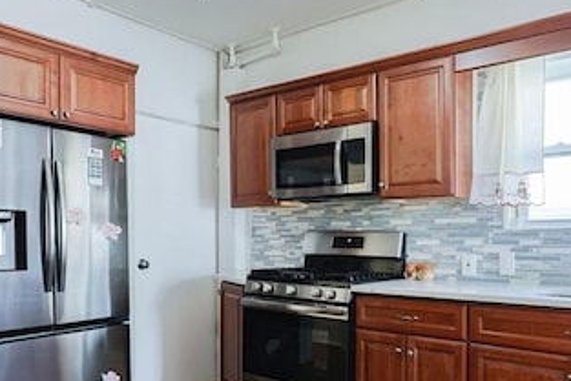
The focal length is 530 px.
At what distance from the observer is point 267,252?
13.9ft

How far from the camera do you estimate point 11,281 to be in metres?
2.79

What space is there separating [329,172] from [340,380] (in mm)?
1290

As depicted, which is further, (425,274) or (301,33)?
(301,33)

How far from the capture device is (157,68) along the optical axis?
4.10 m

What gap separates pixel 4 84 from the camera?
9.27ft

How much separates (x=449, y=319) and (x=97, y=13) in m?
3.01

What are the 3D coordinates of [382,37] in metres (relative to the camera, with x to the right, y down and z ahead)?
(0.67, -1.02, 3.69)

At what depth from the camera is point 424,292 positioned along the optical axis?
8.35 ft

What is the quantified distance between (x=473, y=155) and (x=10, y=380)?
2.76 m

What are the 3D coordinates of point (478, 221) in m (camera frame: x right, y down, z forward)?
(1.14, 0.19, 3.05)

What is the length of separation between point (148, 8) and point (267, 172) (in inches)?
53.3

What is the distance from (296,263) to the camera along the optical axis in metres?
4.02

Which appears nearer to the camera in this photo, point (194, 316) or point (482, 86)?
point (482, 86)

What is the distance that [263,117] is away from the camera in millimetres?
3859

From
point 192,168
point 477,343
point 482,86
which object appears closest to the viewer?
point 477,343

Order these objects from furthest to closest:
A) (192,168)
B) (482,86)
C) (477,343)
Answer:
(192,168) > (482,86) > (477,343)

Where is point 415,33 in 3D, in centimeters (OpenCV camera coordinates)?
(85, -100, 351)

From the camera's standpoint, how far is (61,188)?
120 inches

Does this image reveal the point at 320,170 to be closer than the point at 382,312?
No

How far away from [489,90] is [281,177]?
144cm

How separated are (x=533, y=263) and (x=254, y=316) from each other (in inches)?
65.8

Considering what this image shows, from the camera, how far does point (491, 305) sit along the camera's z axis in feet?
7.70
